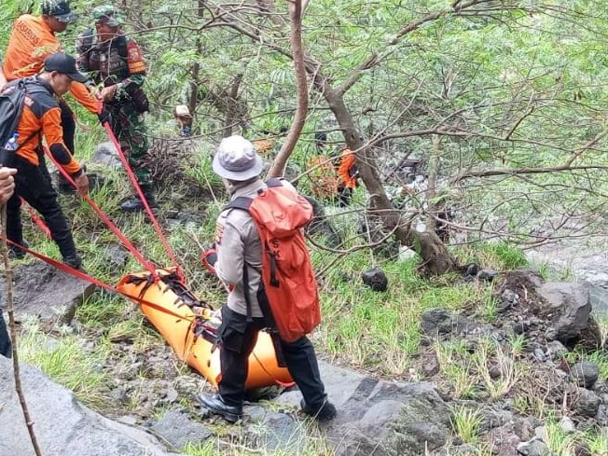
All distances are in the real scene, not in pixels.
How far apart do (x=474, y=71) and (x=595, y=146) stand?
1.21 meters

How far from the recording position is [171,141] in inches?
315

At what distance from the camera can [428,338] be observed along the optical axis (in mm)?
6530

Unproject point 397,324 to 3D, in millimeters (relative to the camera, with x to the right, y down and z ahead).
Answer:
(791, 815, 6601)

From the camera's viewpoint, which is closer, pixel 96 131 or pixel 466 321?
pixel 466 321

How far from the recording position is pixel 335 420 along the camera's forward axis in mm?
4609

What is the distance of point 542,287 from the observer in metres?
7.16

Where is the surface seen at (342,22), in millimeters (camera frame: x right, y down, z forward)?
(309, -1624, 6207)

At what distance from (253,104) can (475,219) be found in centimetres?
241

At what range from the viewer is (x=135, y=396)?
16.2 feet

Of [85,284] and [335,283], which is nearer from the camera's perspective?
[85,284]

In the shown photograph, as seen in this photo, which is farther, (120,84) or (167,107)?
(167,107)

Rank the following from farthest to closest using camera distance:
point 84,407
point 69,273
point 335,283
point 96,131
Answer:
point 96,131, point 335,283, point 69,273, point 84,407

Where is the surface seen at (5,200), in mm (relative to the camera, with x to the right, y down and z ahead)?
(-919, -84, 2486)

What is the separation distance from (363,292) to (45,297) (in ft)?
9.16

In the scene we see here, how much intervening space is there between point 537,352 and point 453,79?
2431 millimetres

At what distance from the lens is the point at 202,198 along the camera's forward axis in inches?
326

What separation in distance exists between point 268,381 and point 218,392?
0.37 meters

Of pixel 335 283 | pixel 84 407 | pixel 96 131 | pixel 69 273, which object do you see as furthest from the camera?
pixel 96 131

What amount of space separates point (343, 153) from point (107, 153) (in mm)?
3061

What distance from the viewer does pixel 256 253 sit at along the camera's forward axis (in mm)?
4175

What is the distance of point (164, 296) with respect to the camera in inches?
226

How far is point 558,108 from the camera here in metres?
6.68
